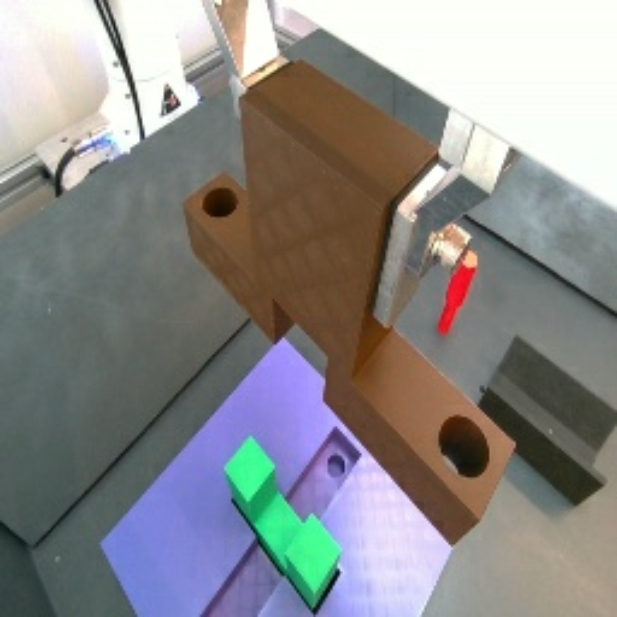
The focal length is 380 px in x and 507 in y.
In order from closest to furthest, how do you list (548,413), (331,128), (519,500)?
(331,128)
(519,500)
(548,413)

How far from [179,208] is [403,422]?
0.37 meters

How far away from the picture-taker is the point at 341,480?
0.37m

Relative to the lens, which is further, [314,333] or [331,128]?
[314,333]

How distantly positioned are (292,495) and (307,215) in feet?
0.92

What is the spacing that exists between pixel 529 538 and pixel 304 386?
254 millimetres

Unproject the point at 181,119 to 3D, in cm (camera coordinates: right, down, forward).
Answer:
(-14.5, -17.5, 45.5)

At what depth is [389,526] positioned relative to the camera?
335mm

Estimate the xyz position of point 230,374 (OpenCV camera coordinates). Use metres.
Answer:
(-0.089, 0.060, 0.473)

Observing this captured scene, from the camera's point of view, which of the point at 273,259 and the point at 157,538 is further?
the point at 157,538

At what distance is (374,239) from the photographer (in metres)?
0.12

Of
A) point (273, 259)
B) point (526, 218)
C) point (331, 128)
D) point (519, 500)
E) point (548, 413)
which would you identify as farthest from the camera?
point (526, 218)

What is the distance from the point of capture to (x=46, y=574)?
1.198ft

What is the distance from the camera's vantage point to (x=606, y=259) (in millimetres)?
511

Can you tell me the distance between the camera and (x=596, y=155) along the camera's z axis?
0.200 feet

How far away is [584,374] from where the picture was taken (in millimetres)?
469

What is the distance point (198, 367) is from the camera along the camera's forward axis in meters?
0.47

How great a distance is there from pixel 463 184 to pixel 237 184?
15.6 cm

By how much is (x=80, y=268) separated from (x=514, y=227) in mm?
584

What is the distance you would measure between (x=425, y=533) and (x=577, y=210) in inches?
16.83

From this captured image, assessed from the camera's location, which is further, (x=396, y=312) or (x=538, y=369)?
(x=538, y=369)

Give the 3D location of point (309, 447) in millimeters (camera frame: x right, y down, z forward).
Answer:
(8, 100, 371)

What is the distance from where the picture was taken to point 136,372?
1.389ft
